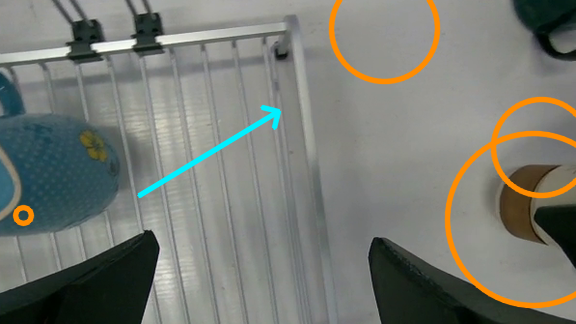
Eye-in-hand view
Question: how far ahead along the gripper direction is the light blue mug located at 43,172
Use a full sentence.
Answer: In the pointing direction, the distance still to close between the jaws and the light blue mug located at 43,172 is 5.6 cm.

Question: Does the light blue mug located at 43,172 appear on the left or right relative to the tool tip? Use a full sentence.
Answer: The light blue mug located at 43,172 lies to the gripper's left.

